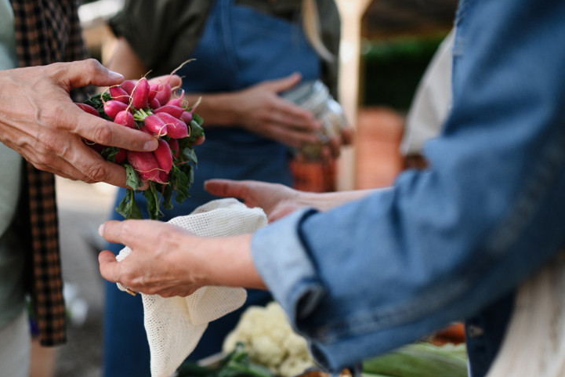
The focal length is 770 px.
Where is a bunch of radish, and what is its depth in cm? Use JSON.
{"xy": [169, 135], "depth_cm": 75.6}
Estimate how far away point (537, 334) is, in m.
0.58
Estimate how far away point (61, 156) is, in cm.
72.1
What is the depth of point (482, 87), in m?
0.54
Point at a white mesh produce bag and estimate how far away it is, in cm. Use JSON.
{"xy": [205, 302], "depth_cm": 77.5}
